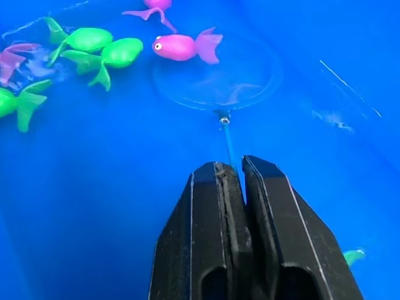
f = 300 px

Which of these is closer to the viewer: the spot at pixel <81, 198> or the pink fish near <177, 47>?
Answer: The spot at pixel <81, 198>.
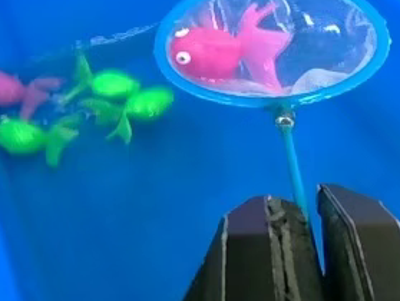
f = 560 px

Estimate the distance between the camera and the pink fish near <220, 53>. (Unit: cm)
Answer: Roughly 18.7cm.
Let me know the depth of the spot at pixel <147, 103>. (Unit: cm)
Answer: Roughly 26.6cm.
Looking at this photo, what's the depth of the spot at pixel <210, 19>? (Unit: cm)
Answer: Roughly 19.7cm.
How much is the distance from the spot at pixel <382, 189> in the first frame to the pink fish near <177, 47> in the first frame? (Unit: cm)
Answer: Roughly 12.8cm.
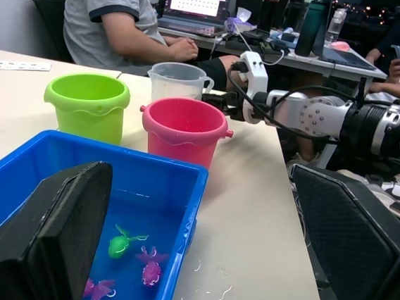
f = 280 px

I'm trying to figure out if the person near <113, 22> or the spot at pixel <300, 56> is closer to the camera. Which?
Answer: The person near <113, 22>.
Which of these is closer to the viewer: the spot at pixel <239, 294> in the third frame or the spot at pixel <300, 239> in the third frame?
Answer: The spot at pixel <239, 294> in the third frame.
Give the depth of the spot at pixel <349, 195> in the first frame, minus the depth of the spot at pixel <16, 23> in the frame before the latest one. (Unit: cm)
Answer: -12.2cm.
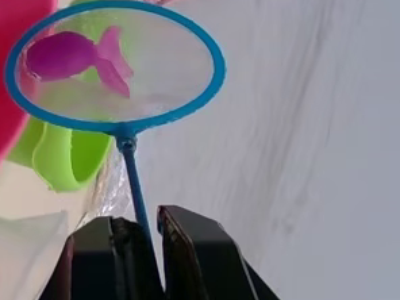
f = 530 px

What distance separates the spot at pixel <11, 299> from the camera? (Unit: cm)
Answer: Roughly 22.5cm.
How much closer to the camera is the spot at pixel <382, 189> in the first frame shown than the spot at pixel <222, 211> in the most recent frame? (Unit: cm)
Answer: 65.5cm.
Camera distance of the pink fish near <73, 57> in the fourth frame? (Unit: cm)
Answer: Roughly 18.7cm.
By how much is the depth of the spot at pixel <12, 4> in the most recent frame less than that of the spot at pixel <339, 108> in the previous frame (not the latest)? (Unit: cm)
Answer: 16.6cm.
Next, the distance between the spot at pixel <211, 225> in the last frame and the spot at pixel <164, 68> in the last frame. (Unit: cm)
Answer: Roughly 11.8cm.
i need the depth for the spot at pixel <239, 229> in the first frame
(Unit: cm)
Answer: Roughly 6.6cm.
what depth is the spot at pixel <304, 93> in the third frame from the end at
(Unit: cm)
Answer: Roughly 17.4cm.
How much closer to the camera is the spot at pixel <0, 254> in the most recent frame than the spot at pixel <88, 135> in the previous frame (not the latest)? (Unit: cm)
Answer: 15.9cm.
